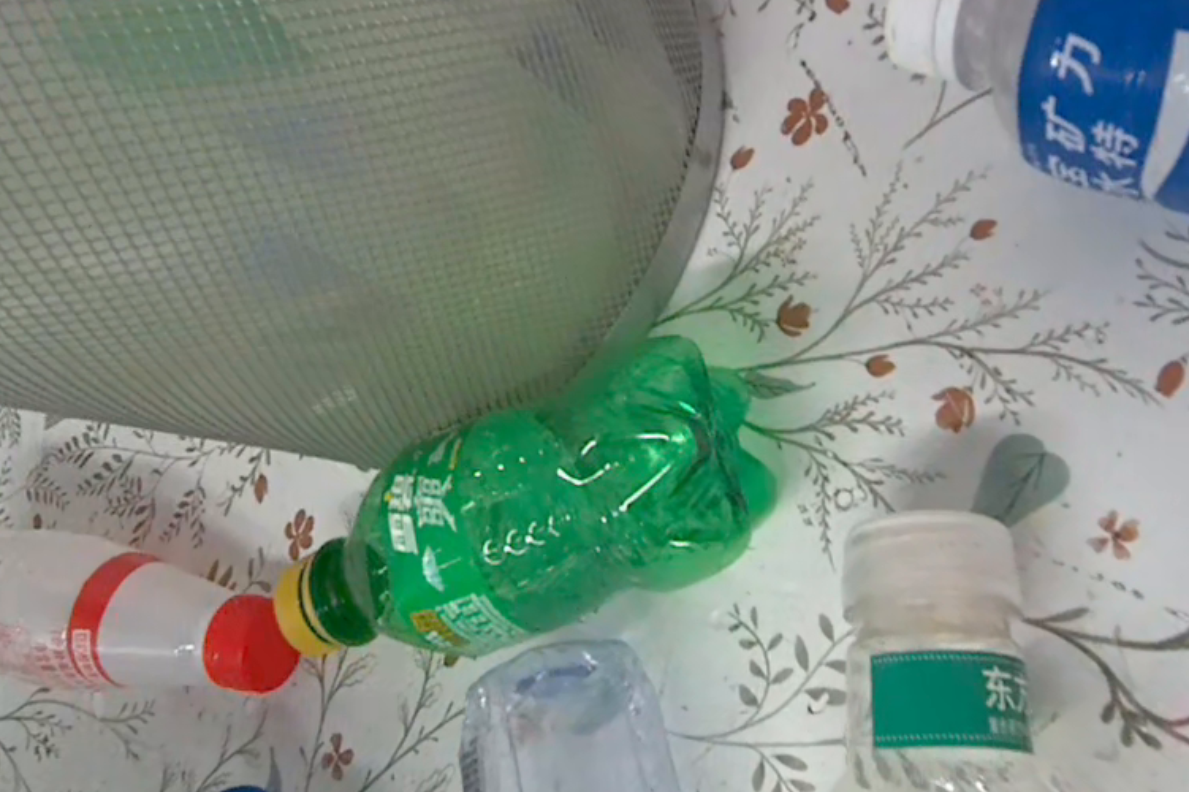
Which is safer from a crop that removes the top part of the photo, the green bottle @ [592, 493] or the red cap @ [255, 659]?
the red cap
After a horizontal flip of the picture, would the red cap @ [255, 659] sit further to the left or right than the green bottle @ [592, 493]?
right
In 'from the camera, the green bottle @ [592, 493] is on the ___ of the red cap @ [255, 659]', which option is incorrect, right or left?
left
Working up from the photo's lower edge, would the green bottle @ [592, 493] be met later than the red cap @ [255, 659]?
yes
